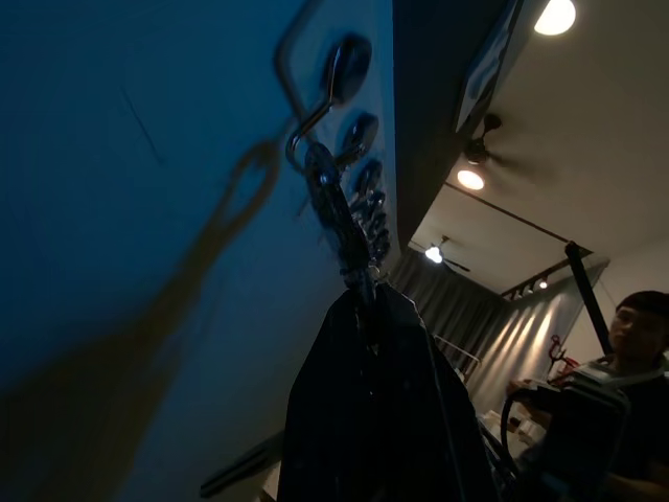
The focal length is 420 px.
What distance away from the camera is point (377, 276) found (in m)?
0.104

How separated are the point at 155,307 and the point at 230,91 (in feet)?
0.151

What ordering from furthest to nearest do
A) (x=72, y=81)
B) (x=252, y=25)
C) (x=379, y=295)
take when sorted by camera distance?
(x=379, y=295), (x=252, y=25), (x=72, y=81)

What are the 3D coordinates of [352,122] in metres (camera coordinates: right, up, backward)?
(0.005, 0.036, -0.118)

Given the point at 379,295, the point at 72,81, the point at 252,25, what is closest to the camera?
the point at 72,81

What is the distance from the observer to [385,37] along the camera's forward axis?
109 millimetres

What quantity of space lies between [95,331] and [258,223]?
4.2 centimetres

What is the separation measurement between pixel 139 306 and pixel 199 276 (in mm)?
15

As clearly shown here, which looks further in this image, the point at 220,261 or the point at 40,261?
the point at 220,261

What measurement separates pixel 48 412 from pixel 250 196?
0.186 feet

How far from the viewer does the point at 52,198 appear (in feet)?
0.183

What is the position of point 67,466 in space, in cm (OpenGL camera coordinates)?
(-5.6, -4.5, -8.7)

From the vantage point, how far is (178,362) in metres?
0.104

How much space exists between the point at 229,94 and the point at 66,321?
4.8 cm

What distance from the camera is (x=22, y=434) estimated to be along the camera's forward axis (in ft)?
0.238

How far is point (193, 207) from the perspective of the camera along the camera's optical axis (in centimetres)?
8.2

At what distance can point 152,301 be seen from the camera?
8.5 centimetres

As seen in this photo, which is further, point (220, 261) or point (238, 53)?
point (220, 261)

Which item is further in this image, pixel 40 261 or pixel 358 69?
pixel 358 69

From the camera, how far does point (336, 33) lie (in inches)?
3.59

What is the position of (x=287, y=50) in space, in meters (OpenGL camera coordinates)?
(-0.009, 0.040, -0.082)

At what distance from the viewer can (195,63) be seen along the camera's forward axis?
2.56 inches
